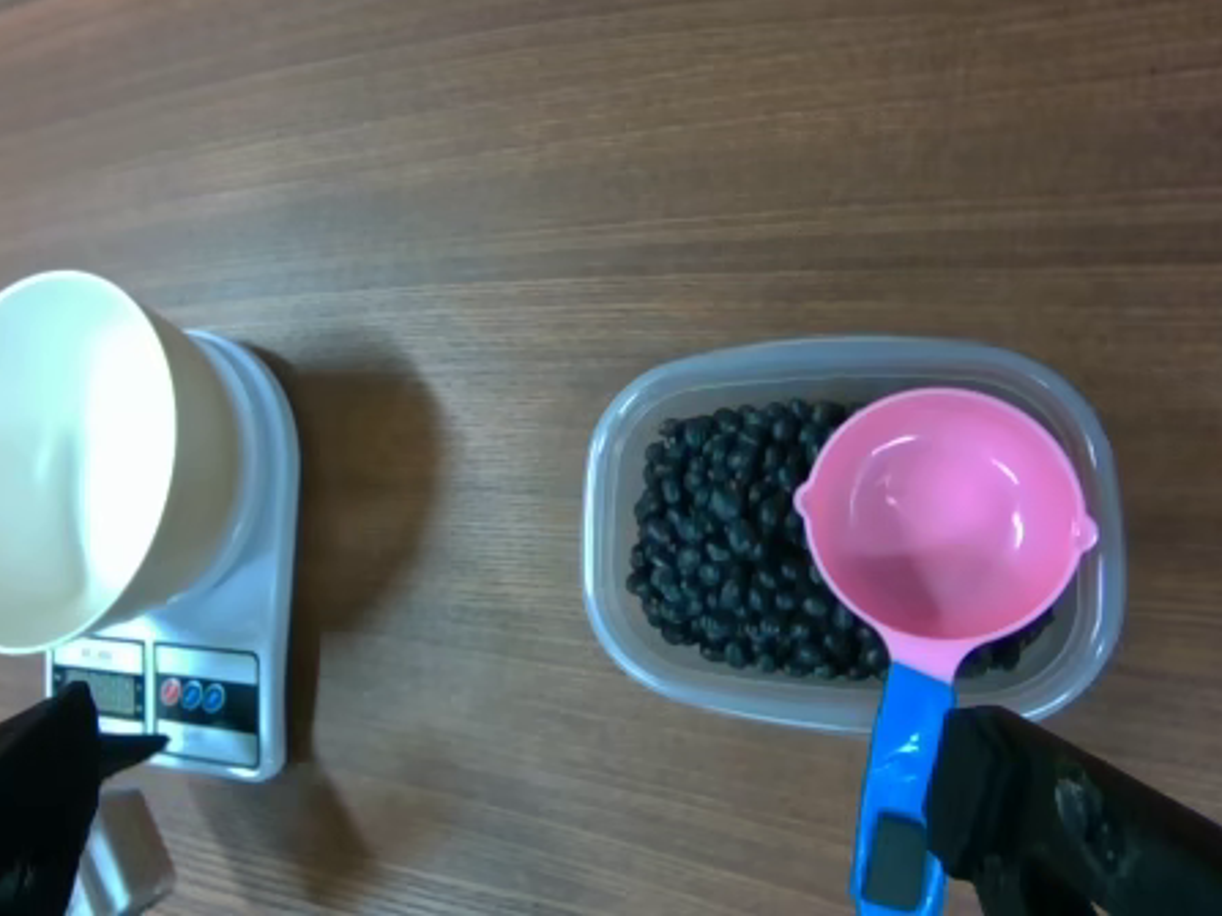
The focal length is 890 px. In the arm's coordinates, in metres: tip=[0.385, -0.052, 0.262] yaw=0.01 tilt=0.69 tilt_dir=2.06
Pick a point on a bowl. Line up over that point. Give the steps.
Bowl: pixel (851, 370)
Spot straight below the gripper: (768, 633)
Error right in the picture ≈ 0.031 m
Error up in the picture ≈ 0.085 m
Picture right, in the arm's axes = (cos(yaw), sin(yaw)) = (cos(0.01), sin(0.01)) = (1.000, 0.010)
Picture up, in the arm's axes = (-sin(yaw), cos(yaw)) = (-0.010, 1.000)
Move = error right · picture right + error up · picture up = 0.031 · (1.000, 0.010) + 0.085 · (-0.010, 1.000) = (0.030, 0.085) m
Goal = tip + move = (0.385, -0.052) + (0.030, 0.085) = (0.415, 0.033) m
Length of the move = √(0.030² + 0.085²) = 0.090 m
Lined up to begin with (within 0.02 m)? 0.090 ≥ 0.02, so no
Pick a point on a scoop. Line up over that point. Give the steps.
Scoop: pixel (936, 501)
Spot straight below the gripper: (768, 633)
Error right in the picture ≈ 0.053 m
Error up in the picture ≈ 0.041 m
Picture right, in the arm's axes = (cos(yaw), sin(yaw)) = (cos(0.01), sin(0.01)) = (1.000, 0.010)
Picture up, in the arm's axes = (-sin(yaw), cos(yaw)) = (-0.010, 1.000)
Move = error right · picture right + error up · picture up = 0.053 · (1.000, 0.010) + 0.041 · (-0.010, 1.000) = (0.053, 0.042) m
Goal = tip + move = (0.385, -0.052) + (0.053, 0.042) = (0.438, -0.010) m
Length of the move = √(0.053² + 0.042²) = 0.068 m
Lined up to begin with (within 0.02 m)? 0.068 ≥ 0.02, so no
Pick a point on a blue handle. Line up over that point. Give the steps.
Blue handle: pixel (900, 876)
Spot straight below the gripper: (768, 633)
Error right in the picture ≈ 0.037 m
Error up in the picture ≈ -0.066 m
Picture right, in the arm's axes = (cos(yaw), sin(yaw)) = (cos(0.01), sin(0.01)) = (1.000, 0.010)
Picture up, in the arm's axes = (-sin(yaw), cos(yaw)) = (-0.010, 1.000)
Move = error right · picture right + error up · picture up = 0.037 · (1.000, 0.010) + (-0.066) · (-0.010, 1.000) = (0.038, -0.066) m
Goal = tip + move = (0.385, -0.052) + (0.038, -0.066) = (0.423, -0.118) m
Length of the move = √(0.038² + (-0.066)²) = 0.076 m
Lined up to begin with (within 0.02 m)? 0.076 ≥ 0.02, so no
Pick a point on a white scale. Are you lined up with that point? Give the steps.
White scale: pixel (184, 668)
Spot straight below the gripper: (768, 633)
Error right in the picture ≈ -0.284 m
Error up in the picture ≈ -0.028 m
Picture right, in the arm's axes = (cos(yaw), sin(yaw)) = (cos(0.01), sin(0.01)) = (1.000, 0.010)
Picture up, in the arm's axes = (-sin(yaw), cos(yaw)) = (-0.010, 1.000)
Move = error right · picture right + error up · picture up = -0.284 · (1.000, 0.010) + (-0.028) · (-0.010, 1.000) = (-0.284, -0.031) m
Goal = tip + move = (0.385, -0.052) + (-0.284, -0.031) = (0.101, -0.083) m
Length of the move = √((-0.284)² + (-0.031)²) = 0.286 m
Lined up (within 0.02 m)? 0.286 ≥ 0.02, so no
